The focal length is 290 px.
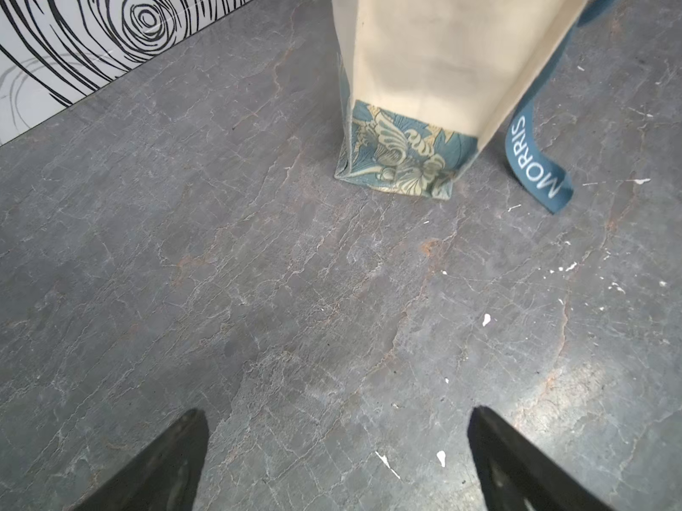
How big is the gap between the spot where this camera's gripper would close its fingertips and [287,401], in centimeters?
18.0

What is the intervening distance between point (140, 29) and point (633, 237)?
651 mm

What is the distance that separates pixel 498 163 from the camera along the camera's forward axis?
12.53 inches

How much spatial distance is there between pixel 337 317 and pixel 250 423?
115 mm

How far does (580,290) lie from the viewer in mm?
270

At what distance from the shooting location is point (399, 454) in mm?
236

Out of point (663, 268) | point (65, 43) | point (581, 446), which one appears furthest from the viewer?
point (65, 43)

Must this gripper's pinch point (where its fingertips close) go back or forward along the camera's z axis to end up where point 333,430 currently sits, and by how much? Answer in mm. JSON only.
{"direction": "forward", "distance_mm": 149}

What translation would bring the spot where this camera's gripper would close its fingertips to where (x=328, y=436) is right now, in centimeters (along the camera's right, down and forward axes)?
(-0.9, 9.3, 14.8)

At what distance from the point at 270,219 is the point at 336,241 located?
0.077 m

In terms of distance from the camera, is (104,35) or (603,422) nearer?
(603,422)

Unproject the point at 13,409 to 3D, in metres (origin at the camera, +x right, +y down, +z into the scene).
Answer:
(-0.309, 0.136, 0.263)

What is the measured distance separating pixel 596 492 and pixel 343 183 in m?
0.329

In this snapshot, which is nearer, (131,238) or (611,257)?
(611,257)

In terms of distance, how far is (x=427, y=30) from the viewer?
0.639 feet

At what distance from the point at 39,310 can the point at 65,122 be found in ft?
0.779

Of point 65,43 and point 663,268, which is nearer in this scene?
point 663,268

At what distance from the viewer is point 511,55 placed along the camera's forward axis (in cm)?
19.0

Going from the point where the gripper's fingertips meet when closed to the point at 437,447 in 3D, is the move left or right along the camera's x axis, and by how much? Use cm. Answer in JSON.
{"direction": "right", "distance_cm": 8.1}

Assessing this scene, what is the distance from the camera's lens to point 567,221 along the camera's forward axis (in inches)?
11.51

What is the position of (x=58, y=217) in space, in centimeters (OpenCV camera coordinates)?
(-32.8, -4.1, 32.7)

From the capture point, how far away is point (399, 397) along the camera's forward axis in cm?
25.0

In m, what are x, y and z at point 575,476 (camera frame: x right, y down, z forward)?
(0.184, 0.163, 0.225)

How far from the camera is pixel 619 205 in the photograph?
0.295 m

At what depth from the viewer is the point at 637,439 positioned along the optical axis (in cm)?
23.1

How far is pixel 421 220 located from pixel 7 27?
526 millimetres

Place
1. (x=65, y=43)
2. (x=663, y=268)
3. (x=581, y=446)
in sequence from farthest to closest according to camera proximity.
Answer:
(x=65, y=43)
(x=663, y=268)
(x=581, y=446)
